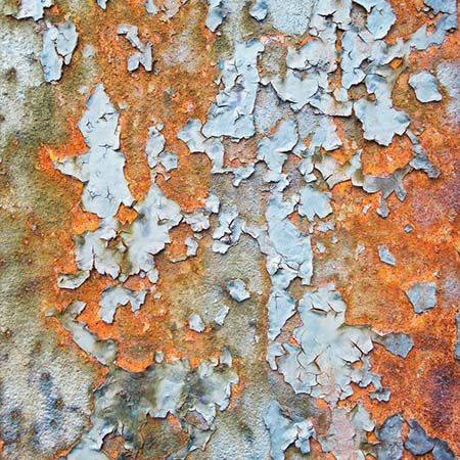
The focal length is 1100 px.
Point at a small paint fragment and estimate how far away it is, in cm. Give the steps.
Position in the image: (57, 49)
Edges: (48, 81), (66, 20)
Size in pixels = sqrt((66 - 48)^2 + (81 - 20)^2) = 64 px
Actual size: about 3.9 cm
Depth = focal length * actual size / size in pixels = 1100 * 3.9 / 64 = 67.0 cm
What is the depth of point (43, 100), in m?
0.682
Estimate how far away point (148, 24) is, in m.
0.684
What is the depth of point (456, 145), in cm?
66.8
